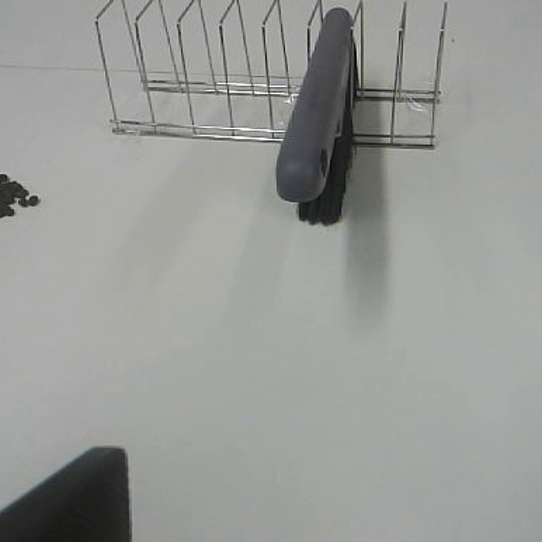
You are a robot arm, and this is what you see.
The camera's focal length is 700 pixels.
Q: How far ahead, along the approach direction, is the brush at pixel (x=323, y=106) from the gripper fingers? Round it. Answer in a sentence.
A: The forward distance from the fingertips along the approach axis to the brush at pixel (x=323, y=106) is 36 cm.
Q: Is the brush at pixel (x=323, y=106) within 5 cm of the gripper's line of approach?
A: yep
